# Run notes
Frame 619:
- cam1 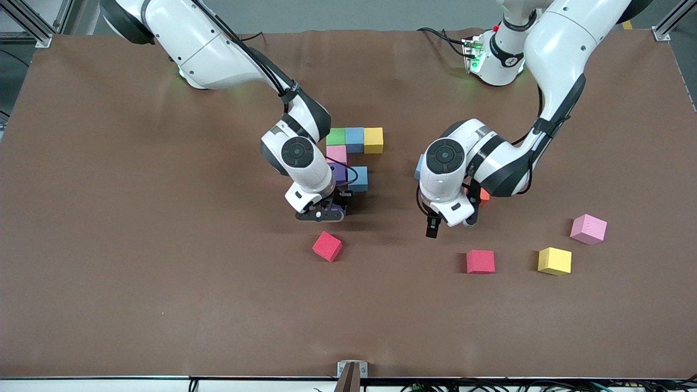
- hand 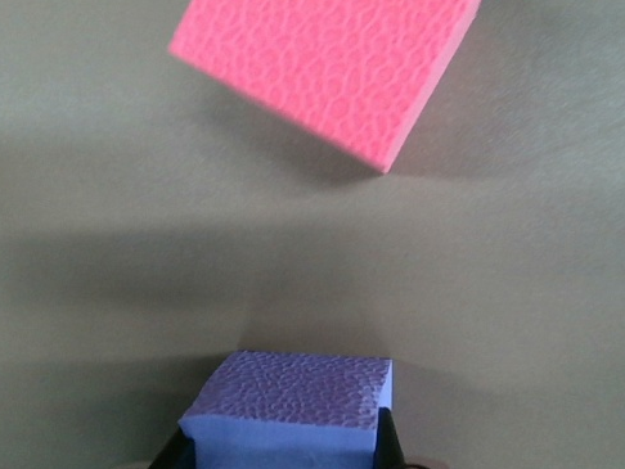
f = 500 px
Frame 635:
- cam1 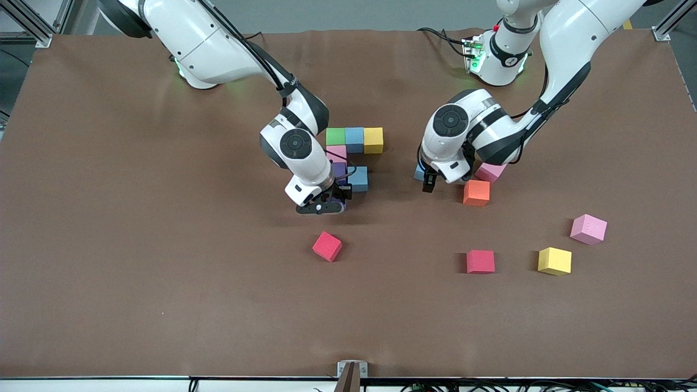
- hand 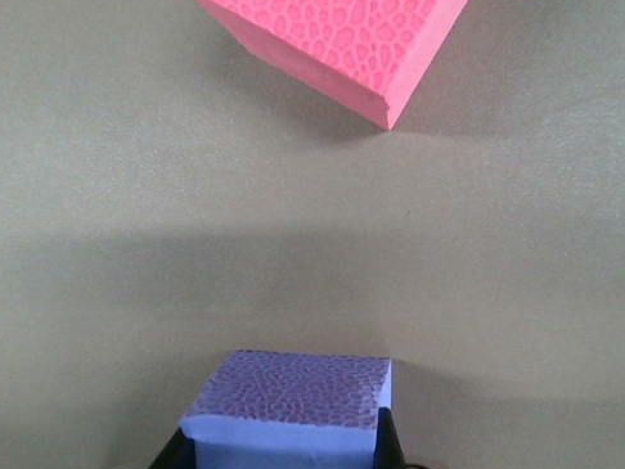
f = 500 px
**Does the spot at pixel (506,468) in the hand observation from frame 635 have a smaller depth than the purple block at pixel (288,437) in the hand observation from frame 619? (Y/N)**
N.

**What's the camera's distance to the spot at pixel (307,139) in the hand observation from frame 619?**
18.1 centimeters.

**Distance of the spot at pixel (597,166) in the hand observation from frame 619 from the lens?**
16.4 centimeters.

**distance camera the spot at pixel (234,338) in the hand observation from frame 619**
19.1 centimeters.

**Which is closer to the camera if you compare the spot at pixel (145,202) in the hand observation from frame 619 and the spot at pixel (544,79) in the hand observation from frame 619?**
The spot at pixel (544,79) in the hand observation from frame 619.

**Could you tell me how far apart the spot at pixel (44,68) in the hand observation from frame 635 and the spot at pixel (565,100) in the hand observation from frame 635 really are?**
19.5 centimeters.

